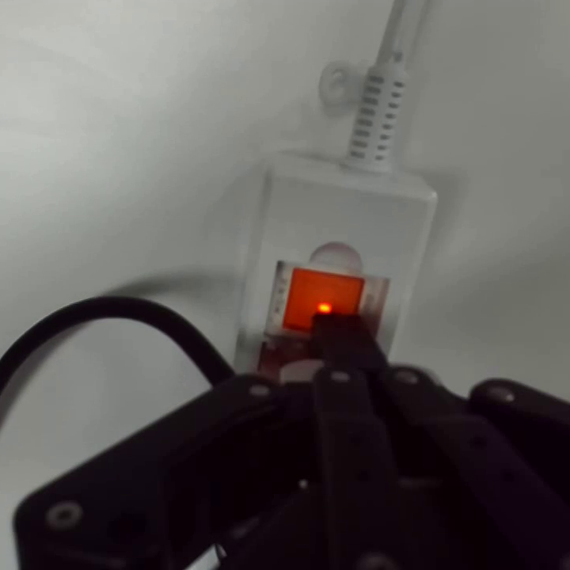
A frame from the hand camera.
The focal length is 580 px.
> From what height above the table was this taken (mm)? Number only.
200
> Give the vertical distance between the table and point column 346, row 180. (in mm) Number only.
40
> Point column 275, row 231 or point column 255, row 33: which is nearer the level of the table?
point column 255, row 33
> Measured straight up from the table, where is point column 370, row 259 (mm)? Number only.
41
